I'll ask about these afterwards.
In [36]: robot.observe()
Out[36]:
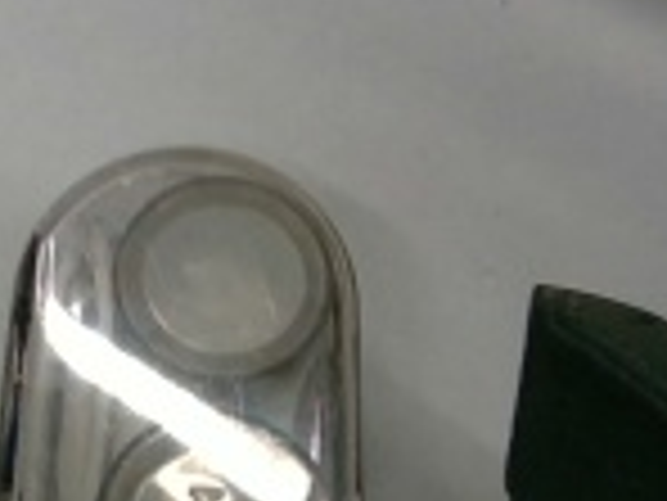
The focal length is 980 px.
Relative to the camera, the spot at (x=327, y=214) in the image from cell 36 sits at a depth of 5.4 in.
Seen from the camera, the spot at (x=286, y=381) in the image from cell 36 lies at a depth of 4.6 in.
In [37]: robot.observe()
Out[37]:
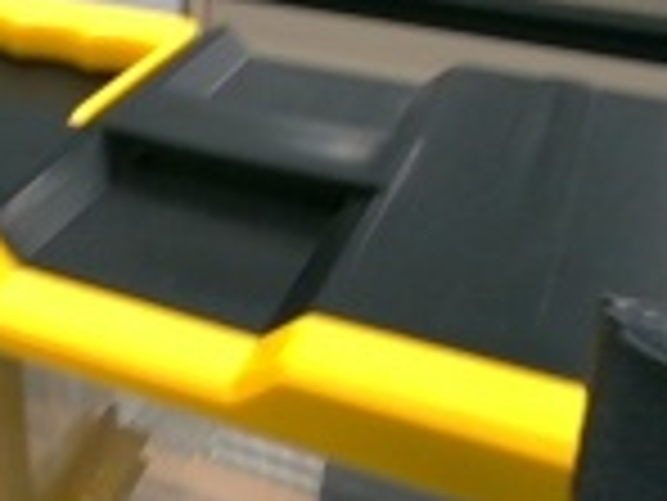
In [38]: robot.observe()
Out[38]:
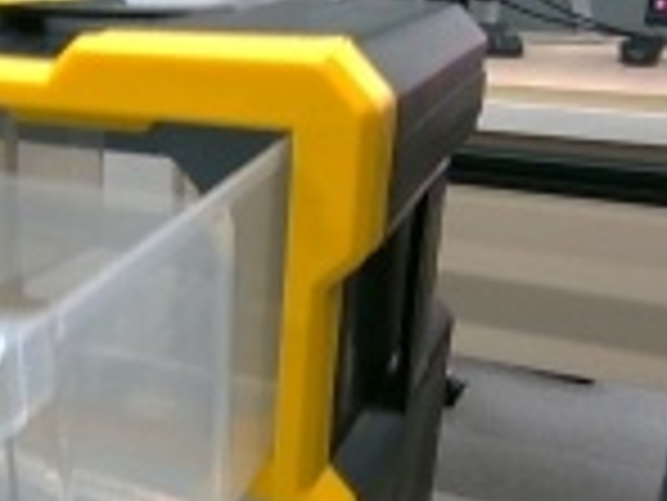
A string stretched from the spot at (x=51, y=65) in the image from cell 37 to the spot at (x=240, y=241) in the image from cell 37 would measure 4.9 in.
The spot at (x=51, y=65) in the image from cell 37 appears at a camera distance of 11.5 in.
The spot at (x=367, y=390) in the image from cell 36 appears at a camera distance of 5.1 in.
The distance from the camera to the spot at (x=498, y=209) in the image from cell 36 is 5.5 in.
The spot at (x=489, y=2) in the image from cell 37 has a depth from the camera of 41.1 in.
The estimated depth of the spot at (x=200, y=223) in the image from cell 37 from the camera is 8.2 in.
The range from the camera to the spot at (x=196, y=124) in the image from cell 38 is 8.6 in.
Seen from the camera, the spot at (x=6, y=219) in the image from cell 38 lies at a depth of 7.8 in.
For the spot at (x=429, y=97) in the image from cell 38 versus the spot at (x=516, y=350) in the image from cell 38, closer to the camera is the spot at (x=429, y=97) in the image from cell 38.
